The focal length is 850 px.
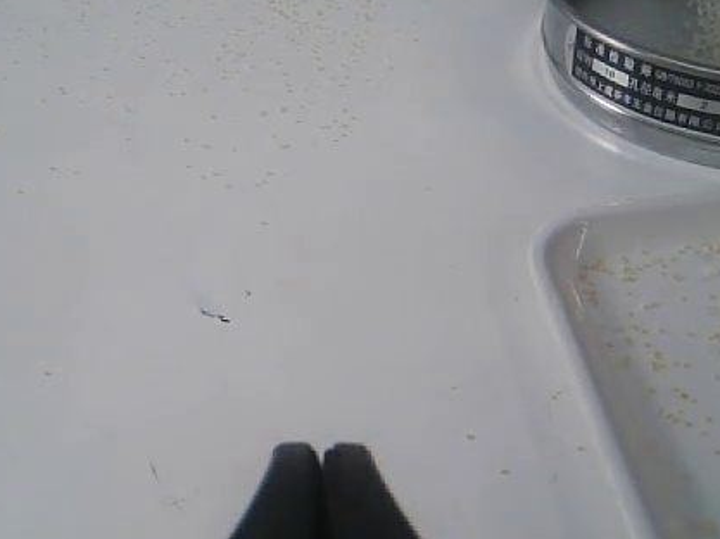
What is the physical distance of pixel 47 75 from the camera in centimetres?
46.0

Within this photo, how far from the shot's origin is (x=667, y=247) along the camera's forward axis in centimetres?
33.1

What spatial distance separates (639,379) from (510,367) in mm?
41

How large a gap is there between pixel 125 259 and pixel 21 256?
0.046m

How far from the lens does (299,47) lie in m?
0.464

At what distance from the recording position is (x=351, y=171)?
1.250 ft

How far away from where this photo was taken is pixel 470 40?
0.458 metres

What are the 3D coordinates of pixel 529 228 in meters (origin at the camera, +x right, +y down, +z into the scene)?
(0.067, -0.016, 0.346)

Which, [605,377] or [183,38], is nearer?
[605,377]

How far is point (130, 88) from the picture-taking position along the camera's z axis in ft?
1.460

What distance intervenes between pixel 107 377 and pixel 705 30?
13.09 inches

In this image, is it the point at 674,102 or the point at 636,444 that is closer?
the point at 636,444

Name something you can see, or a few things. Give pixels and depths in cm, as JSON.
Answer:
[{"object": "bare desk", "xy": [18, 247], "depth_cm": 35.5}, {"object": "sieve", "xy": [656, 75], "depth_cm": 35.1}, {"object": "white tray", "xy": [691, 489], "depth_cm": 25.4}]

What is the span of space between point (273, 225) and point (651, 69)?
0.164 meters

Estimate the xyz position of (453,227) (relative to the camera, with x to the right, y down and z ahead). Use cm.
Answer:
(3.8, -1.7, 34.8)

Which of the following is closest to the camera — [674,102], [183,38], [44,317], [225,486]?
[225,486]

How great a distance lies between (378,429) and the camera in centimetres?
27.4

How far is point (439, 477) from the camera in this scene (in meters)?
0.260
